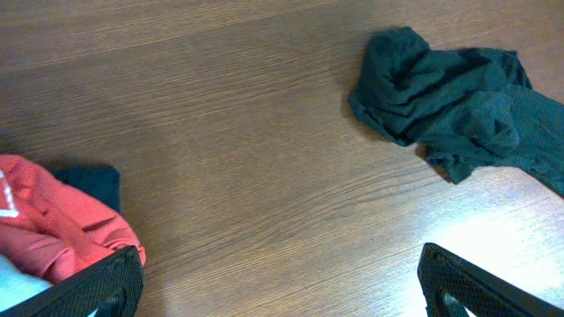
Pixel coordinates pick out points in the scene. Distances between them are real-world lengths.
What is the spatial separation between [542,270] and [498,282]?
17.60 inches

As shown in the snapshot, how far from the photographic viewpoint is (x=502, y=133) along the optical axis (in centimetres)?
35.3

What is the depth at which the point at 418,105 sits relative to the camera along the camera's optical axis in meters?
0.343

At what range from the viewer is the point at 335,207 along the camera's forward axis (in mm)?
351

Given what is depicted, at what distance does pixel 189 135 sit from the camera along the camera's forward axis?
33.8 centimetres

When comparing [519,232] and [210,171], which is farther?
[519,232]

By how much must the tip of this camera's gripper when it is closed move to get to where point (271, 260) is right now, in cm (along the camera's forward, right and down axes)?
(23.7, -1.2, 8.4)

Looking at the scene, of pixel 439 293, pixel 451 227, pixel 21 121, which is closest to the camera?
pixel 439 293

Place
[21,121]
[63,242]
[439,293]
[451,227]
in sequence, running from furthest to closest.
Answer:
[451,227] > [21,121] > [63,242] > [439,293]

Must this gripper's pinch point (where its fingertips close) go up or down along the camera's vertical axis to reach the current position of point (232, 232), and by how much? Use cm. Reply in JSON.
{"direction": "down", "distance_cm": 5.1}

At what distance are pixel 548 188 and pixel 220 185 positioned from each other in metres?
0.449

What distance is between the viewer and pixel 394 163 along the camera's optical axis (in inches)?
14.54

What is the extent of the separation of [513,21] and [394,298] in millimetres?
440

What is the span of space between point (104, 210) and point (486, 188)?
1.508 ft

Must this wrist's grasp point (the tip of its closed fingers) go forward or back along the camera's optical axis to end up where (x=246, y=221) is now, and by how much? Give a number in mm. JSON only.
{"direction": "forward", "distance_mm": 239}

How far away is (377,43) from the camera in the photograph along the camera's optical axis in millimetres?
376

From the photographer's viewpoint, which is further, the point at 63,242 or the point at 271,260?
the point at 271,260

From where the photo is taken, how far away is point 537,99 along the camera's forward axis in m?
0.387

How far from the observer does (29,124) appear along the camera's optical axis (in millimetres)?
315

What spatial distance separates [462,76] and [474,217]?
18.4 centimetres

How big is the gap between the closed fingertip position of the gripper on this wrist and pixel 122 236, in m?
0.230

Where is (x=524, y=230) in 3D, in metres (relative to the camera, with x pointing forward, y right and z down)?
(0.383, 0.328, 0.096)

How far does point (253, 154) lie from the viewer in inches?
13.60

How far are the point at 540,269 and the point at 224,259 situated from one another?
0.416 m

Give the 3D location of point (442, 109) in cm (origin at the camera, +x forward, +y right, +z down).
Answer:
(34.7, 19.5, -6.0)

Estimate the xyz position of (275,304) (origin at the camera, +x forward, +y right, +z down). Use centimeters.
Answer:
(32.6, -0.9, 16.6)

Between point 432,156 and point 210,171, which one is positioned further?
point 432,156
